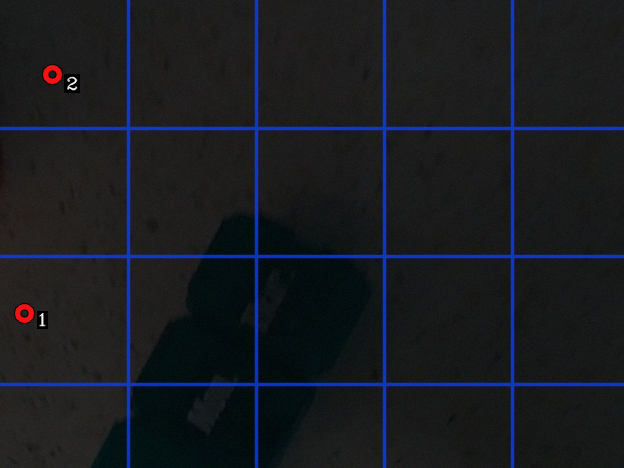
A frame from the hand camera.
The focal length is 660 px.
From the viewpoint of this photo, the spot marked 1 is 19.5 cm away.
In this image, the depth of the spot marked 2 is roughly 20.8 cm.
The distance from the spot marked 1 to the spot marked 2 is 7.5 cm.
